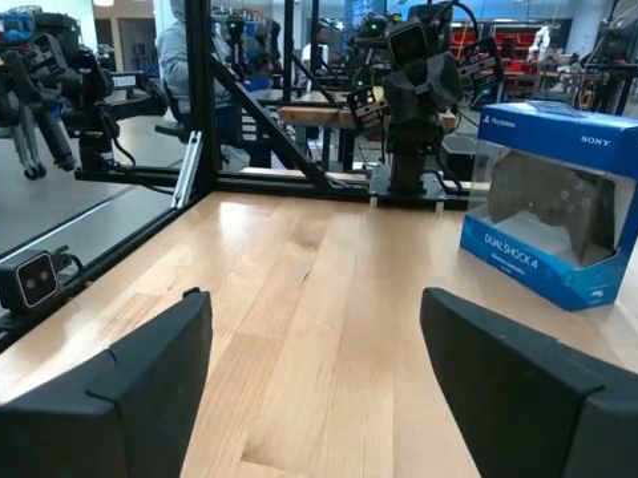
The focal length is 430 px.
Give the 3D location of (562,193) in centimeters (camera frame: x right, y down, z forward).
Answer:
(24.8, -4.7, 46.1)

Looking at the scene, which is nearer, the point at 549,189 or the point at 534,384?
the point at 534,384

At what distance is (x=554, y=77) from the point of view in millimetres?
3974

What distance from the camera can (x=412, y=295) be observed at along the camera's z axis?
18.13 inches

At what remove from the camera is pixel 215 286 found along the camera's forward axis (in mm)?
461

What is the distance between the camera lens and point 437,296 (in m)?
0.104

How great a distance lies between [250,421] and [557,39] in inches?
184.36

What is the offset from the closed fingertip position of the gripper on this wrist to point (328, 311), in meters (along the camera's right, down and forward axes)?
(0.008, 0.052, 0.314)

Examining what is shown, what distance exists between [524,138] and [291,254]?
28.7 cm

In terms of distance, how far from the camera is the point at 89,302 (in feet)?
1.377

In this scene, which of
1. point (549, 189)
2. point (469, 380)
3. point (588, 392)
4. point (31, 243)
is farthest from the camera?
point (31, 243)

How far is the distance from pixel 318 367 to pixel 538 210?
1.001ft

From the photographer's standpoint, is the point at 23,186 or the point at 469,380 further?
the point at 23,186

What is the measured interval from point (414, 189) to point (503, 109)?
0.267 meters

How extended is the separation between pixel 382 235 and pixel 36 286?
422mm

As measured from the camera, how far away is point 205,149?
764 millimetres

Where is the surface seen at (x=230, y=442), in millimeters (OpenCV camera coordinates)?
(-58, 133, 276)

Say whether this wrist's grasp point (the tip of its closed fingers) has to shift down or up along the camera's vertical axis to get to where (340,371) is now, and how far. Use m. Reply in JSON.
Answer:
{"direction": "down", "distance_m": 0.087}

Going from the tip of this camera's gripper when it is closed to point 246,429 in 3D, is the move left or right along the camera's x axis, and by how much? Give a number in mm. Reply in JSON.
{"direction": "left", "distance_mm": 50}

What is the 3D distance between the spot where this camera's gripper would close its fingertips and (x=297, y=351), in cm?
26.8

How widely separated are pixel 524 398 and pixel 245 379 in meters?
0.286

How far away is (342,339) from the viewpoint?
15.13 inches

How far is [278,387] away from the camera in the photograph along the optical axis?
32.6cm

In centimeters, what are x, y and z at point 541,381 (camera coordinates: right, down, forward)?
(3.4, 2.2, 6.9)

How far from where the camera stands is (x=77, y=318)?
0.394 metres

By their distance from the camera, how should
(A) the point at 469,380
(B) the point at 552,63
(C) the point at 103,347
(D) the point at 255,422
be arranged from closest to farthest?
(A) the point at 469,380, (D) the point at 255,422, (C) the point at 103,347, (B) the point at 552,63

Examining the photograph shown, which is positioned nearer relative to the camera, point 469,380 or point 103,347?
point 469,380
